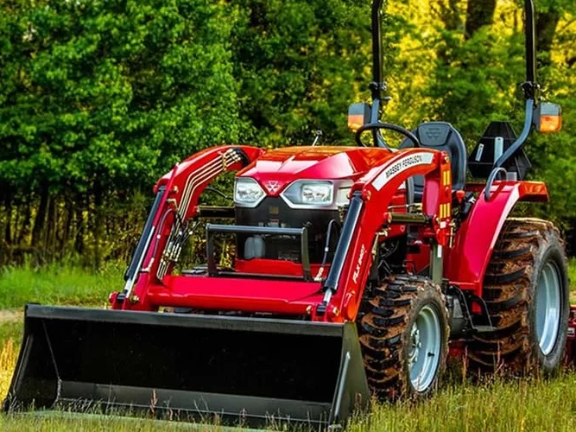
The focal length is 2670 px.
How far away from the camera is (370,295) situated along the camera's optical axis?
15144mm

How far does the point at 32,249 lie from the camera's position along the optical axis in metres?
39.8

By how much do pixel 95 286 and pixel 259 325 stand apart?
17.0 metres

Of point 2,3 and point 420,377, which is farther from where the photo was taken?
point 2,3

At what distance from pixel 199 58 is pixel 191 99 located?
602mm

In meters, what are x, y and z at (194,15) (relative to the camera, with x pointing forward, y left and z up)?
(38.89, 1.36, 2.91)

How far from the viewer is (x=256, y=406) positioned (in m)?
14.4

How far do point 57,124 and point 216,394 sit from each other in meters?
21.6

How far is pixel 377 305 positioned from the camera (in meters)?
14.6

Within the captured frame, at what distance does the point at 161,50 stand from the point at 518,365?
21.5 metres

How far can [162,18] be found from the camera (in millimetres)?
36801

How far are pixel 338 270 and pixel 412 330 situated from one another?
651 millimetres

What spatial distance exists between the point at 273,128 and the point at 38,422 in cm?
3123

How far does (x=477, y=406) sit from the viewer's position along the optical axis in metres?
14.4

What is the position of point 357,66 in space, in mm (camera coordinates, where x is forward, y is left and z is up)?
(45584, -1193, 2541)

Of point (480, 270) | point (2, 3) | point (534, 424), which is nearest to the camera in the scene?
point (534, 424)

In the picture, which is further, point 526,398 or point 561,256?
point 561,256

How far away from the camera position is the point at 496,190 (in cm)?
1771

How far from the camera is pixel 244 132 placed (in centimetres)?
4263

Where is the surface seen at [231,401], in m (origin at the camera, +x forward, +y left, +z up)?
(14.56, 0.31, -1.01)

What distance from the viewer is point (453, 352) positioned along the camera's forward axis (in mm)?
18161

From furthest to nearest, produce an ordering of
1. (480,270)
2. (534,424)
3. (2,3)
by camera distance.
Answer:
1. (2,3)
2. (480,270)
3. (534,424)

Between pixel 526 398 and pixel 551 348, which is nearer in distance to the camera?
pixel 526 398
